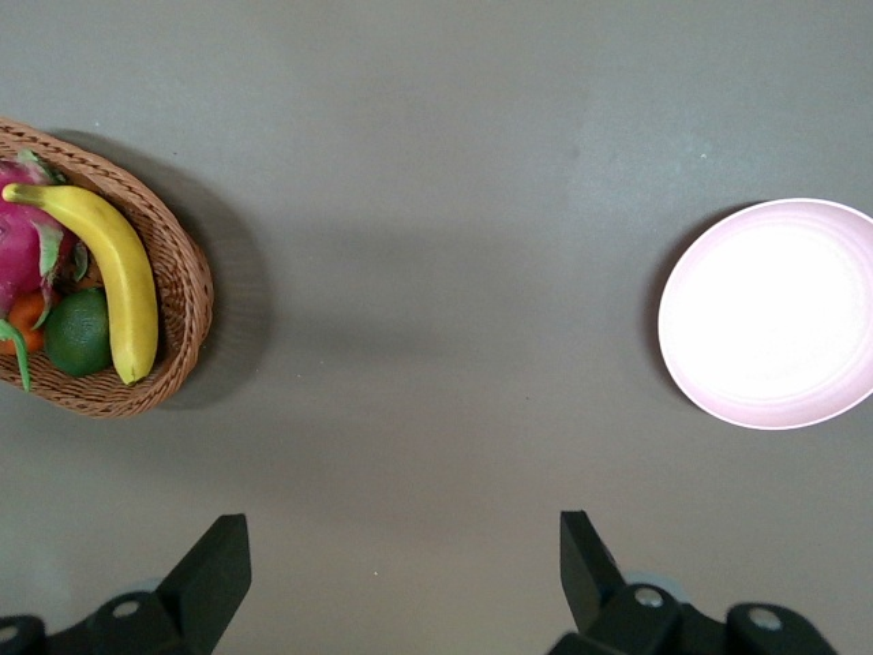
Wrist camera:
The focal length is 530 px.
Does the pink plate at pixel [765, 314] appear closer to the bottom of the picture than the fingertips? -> no
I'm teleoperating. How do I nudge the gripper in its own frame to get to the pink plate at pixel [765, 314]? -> 29.5 centimetres right, then 3.9 centimetres up, then 29.2 centimetres forward
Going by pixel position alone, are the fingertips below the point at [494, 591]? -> no
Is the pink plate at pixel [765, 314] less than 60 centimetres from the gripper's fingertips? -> yes
